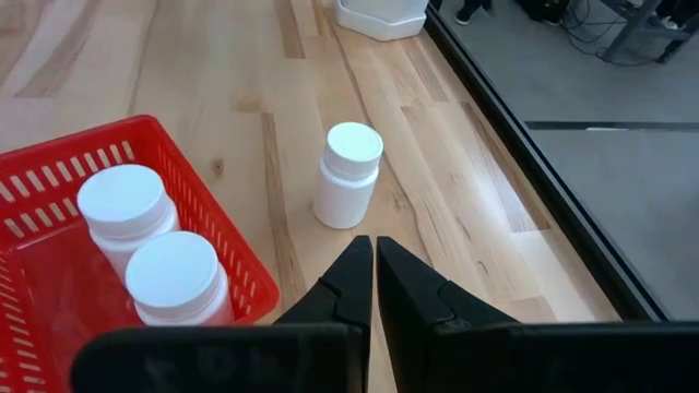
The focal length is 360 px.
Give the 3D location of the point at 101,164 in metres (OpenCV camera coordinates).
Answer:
(-0.152, -0.019, 0.218)

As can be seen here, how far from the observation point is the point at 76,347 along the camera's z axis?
184 mm

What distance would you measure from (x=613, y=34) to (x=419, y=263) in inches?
153.66

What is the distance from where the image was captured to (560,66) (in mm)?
2539

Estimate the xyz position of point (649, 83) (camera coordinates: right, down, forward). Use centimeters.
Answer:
(223.9, -82.9, 261.0)

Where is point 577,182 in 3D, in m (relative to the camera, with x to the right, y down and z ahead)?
(1.119, -0.061, 1.720)

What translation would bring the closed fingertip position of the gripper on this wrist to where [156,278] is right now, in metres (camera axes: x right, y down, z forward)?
(-0.087, 0.015, 0.034)

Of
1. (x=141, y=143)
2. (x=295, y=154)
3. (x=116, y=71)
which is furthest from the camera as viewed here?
(x=116, y=71)

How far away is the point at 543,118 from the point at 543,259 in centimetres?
207.8

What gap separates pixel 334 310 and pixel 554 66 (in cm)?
300.1

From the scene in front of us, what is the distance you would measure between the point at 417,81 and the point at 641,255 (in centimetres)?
163.3

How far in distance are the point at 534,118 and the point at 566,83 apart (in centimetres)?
62.1

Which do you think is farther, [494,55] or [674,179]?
[494,55]

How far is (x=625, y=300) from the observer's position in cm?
25.4

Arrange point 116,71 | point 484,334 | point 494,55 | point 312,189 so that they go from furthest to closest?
point 494,55, point 116,71, point 312,189, point 484,334

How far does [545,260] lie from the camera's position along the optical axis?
10.93 inches

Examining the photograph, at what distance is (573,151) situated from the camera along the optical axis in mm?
1891

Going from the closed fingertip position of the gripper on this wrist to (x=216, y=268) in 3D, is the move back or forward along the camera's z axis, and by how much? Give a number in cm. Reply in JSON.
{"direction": "forward", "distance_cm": 4.3}

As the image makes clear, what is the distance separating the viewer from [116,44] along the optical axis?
0.358m

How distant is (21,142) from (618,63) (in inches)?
139.62

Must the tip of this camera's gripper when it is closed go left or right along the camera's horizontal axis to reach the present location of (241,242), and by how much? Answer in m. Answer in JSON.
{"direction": "left", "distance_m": 0.064}

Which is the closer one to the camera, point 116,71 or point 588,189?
point 116,71

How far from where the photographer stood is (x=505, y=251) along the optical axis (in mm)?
276

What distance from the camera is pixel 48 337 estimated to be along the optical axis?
0.606ft

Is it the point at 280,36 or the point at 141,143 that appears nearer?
the point at 141,143

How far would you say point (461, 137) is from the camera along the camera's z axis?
36.0 cm

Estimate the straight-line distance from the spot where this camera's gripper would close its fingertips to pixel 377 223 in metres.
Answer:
0.164
